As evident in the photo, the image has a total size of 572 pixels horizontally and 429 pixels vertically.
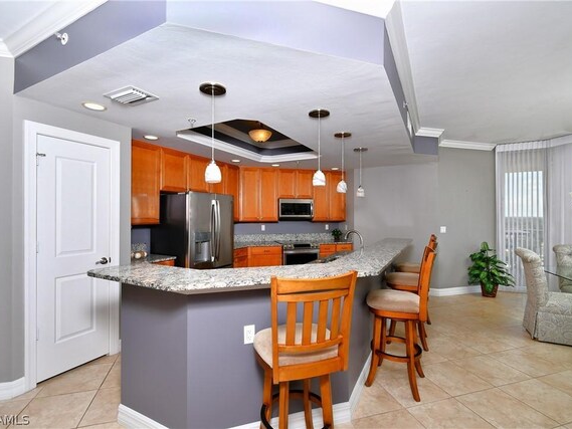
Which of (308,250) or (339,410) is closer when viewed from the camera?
(339,410)

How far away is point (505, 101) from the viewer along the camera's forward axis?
331 centimetres

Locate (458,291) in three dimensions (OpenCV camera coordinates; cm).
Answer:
(298, 134, 515)

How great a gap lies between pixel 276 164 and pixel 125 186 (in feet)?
8.71

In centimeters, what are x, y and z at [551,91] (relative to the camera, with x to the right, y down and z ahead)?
(271, -125, 306)

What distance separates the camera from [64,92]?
83.9 inches

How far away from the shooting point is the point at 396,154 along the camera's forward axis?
14.0 feet

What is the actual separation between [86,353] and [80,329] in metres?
0.25

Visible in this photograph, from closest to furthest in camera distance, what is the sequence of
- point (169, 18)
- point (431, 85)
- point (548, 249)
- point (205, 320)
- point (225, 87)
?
1. point (169, 18)
2. point (205, 320)
3. point (225, 87)
4. point (431, 85)
5. point (548, 249)

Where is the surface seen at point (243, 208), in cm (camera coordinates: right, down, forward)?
(-75, -11, 517)

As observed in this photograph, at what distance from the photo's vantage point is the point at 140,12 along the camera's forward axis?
4.70 feet

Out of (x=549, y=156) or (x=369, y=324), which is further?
(x=549, y=156)

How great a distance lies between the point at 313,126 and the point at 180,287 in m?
2.13

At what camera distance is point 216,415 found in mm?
1687

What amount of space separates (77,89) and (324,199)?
428 centimetres

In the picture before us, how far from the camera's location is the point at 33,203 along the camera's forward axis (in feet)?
7.41

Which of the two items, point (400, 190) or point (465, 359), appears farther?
point (400, 190)

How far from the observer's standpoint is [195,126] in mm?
2884

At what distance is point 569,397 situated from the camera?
2.25 metres

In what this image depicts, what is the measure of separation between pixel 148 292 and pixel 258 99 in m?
1.58

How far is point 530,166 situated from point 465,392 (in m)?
4.37

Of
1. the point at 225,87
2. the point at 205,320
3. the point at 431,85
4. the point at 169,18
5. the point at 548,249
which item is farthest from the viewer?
the point at 548,249

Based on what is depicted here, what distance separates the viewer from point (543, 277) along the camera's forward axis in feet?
10.6
